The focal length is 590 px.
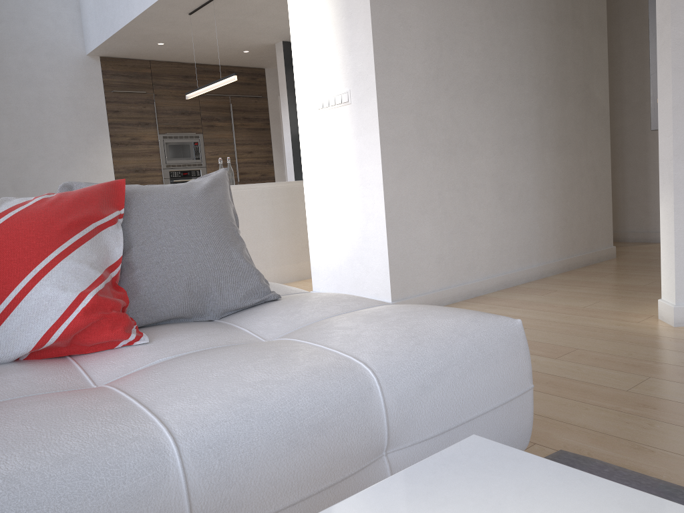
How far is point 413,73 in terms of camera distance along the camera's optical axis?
3.37m

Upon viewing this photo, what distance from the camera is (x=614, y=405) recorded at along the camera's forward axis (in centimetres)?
189

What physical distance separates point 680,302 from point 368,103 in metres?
1.84

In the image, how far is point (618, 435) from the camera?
1.68 meters

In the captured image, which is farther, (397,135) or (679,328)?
(397,135)

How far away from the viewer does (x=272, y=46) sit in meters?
7.08

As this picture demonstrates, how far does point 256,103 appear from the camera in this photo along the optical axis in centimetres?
821

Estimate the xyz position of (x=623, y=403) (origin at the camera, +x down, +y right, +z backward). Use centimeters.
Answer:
(47, 91, -191)

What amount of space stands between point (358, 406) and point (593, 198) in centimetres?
414

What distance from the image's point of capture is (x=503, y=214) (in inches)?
156

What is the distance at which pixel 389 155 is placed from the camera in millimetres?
3285

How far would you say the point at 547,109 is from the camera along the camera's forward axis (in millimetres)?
4234

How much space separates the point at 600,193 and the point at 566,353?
8.87 ft

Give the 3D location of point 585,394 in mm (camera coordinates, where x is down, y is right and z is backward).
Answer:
(468, 825, -2008)

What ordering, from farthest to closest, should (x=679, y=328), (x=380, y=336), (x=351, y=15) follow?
1. (x=351, y=15)
2. (x=679, y=328)
3. (x=380, y=336)

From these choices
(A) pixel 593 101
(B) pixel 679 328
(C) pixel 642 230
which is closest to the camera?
(B) pixel 679 328

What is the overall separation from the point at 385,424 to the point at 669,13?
2418 mm

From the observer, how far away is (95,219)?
148 centimetres

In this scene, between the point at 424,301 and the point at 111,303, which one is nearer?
the point at 111,303

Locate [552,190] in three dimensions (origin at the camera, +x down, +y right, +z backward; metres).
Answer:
(-0.48, 1.53, -4.31)

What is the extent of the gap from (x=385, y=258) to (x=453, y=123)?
97 centimetres

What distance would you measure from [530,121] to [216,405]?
12.0ft

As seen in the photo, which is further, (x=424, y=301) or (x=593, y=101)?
(x=593, y=101)
